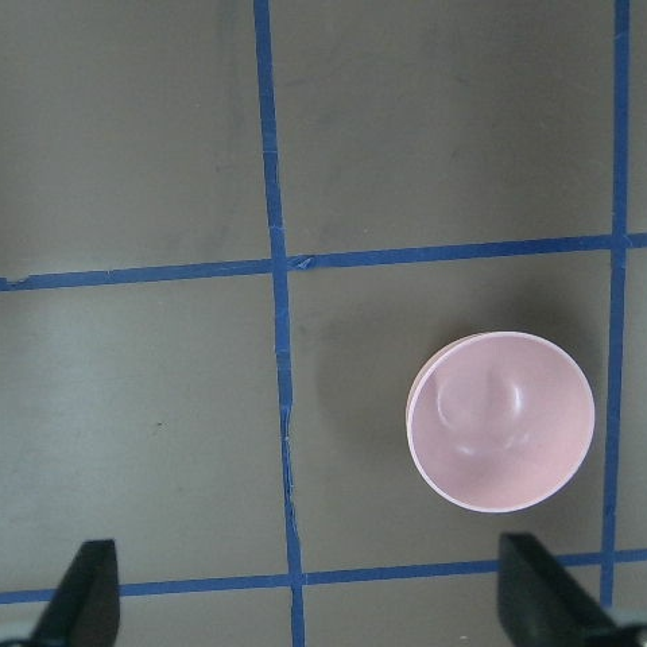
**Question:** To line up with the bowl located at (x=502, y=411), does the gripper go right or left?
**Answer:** right

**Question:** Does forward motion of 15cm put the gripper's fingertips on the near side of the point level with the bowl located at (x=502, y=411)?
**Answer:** yes

